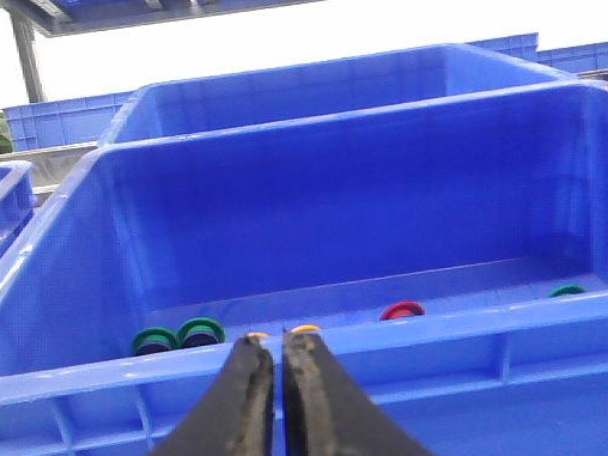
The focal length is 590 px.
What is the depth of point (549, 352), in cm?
21.8
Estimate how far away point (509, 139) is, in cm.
50.5
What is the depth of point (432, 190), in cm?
52.0
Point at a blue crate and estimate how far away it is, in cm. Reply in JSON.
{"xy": [405, 76], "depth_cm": 80.2}
